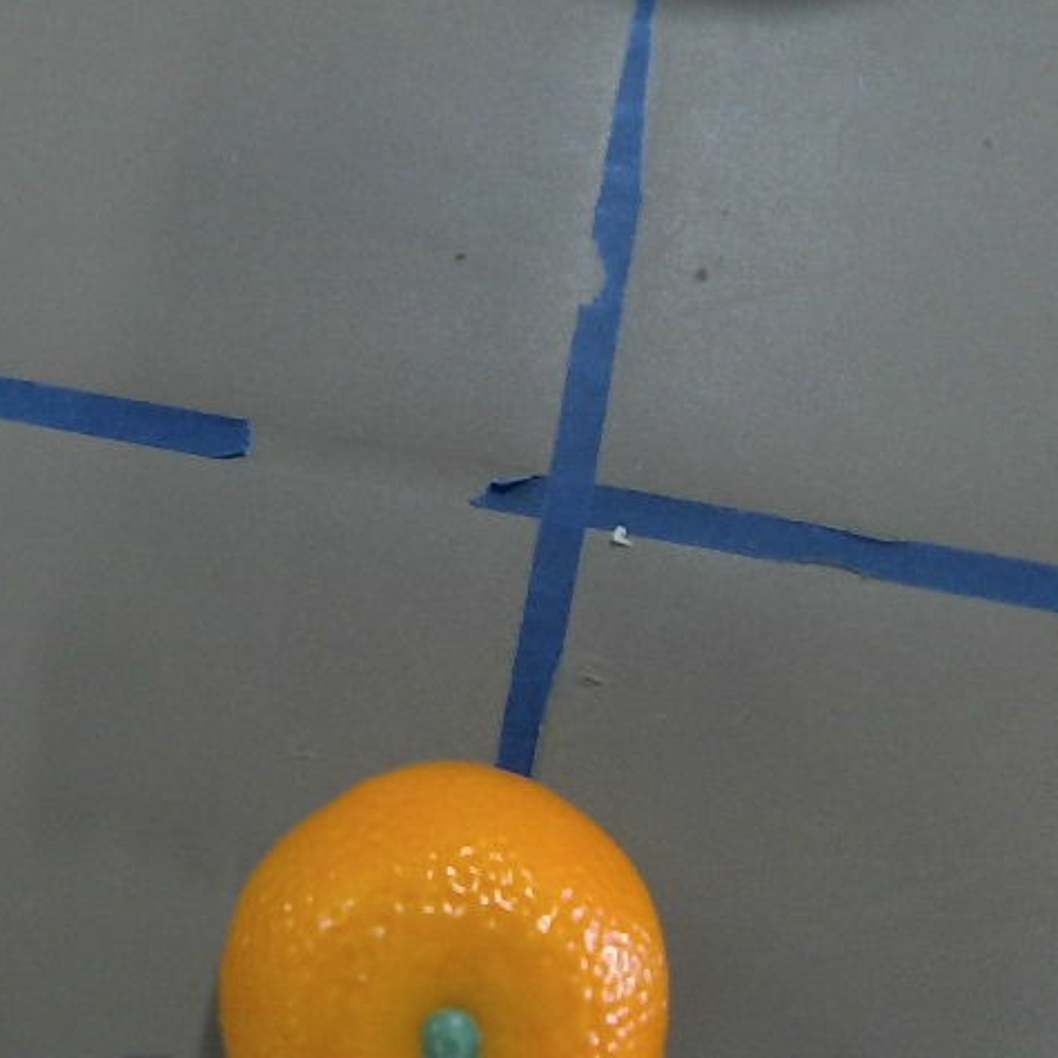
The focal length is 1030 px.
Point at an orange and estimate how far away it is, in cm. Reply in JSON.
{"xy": [451, 907], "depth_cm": 15.9}
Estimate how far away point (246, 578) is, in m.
0.225
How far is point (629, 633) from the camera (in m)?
0.219
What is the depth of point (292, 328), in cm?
23.5
